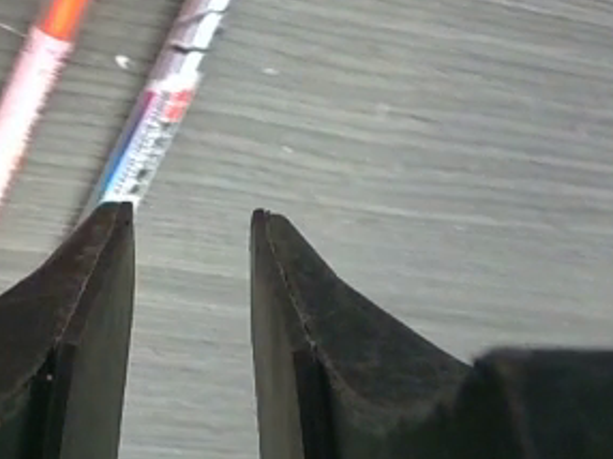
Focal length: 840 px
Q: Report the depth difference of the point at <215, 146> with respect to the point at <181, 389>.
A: About -1.4 inches.
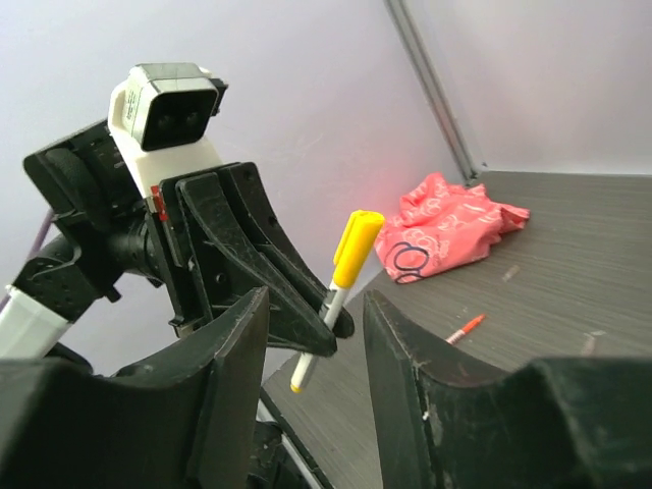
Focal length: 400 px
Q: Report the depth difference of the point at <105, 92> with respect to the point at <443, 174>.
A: About -14.5 inches.
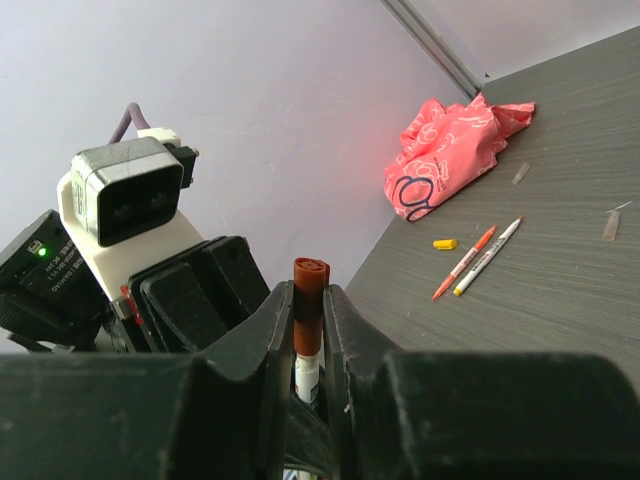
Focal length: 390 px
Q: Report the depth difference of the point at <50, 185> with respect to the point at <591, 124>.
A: About 5.3 inches.
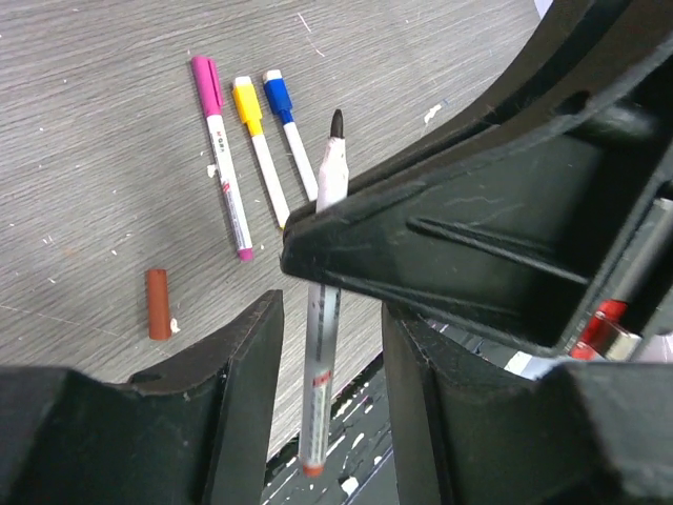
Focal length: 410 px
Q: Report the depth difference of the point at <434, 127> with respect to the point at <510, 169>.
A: About 11.9 inches.
